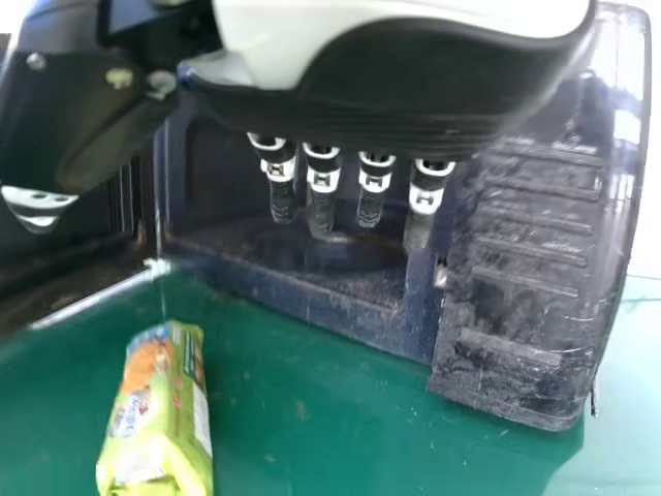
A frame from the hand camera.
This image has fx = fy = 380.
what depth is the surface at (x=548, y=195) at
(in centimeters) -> 19.0cm
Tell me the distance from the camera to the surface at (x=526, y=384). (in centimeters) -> 21.0cm
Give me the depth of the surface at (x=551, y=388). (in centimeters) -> 20.1cm
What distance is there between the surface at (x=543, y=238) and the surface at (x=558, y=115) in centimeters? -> 6.9cm
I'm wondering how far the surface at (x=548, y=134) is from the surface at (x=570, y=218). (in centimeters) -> 4.8cm
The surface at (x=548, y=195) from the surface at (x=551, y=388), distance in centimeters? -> 12.0cm
